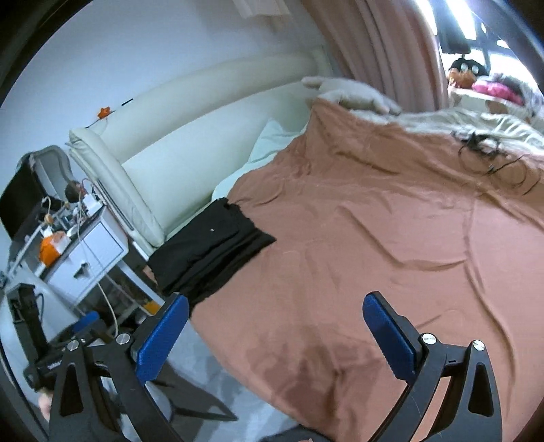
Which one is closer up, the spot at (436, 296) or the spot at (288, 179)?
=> Pretty sure it's the spot at (436, 296).
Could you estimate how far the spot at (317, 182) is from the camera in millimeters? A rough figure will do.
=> I'd say 757 mm.
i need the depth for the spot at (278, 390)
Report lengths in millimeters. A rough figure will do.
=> About 275 mm from the camera.
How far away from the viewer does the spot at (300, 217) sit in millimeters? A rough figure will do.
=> Estimated at 633 mm.
